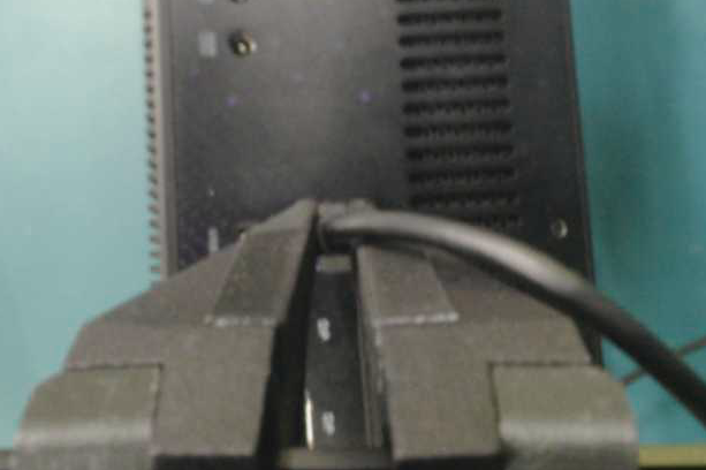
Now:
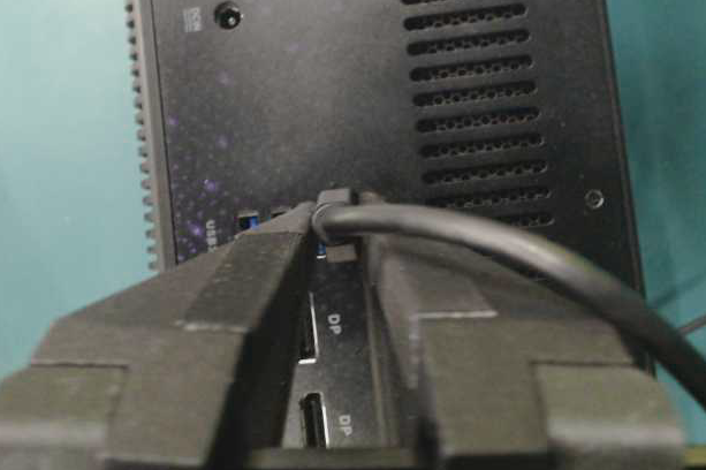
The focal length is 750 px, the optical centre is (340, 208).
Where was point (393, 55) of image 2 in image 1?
[387, 89]
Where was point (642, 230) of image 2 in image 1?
hidden
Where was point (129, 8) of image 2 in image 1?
[147, 30]
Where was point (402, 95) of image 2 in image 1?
[394, 124]
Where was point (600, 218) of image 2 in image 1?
[563, 247]
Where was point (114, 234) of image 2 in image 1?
[81, 247]
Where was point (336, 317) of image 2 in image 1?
[326, 323]
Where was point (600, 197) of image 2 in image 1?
[564, 227]
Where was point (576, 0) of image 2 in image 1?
[550, 54]
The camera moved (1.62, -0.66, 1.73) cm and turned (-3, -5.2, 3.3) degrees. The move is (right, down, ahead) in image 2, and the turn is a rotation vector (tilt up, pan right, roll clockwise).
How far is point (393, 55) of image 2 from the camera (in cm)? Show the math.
In image 1: (387, 89)
Lens distortion: small
Corrected for the turn = (387, 89) rotated by (3, 5.2, -3.3) degrees = (448, 42)
Shift in x = 448 − 393 = 55 px
Pixels from centre = 448 − 340 = 108 px
Depth = (focal length × move right − pixels from centre × move ahead) / shift = (750 × 1.62 − 108 × 1.73) / 55 = (1215 − 186.84) / 55 = 1028.16 / 55 = 18.7 cm
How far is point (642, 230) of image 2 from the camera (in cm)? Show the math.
In image 1: hidden, so can't triangulate
Depth by eye ≈ 35.4 cm
